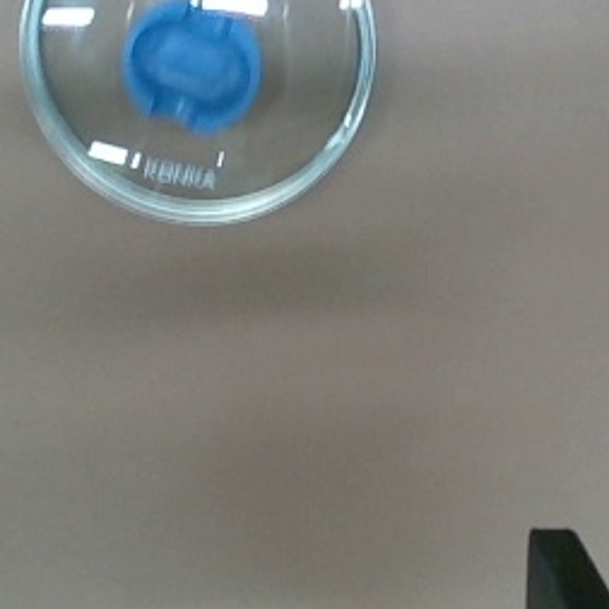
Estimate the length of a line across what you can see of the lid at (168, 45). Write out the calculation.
True size ≈ 17.1 cm
Opposite edges: (22, 45), (374, 45)
Size in pixels = 374 - 22 = 352 px
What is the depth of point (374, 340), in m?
0.512
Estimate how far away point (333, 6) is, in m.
0.459
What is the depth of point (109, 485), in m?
0.528
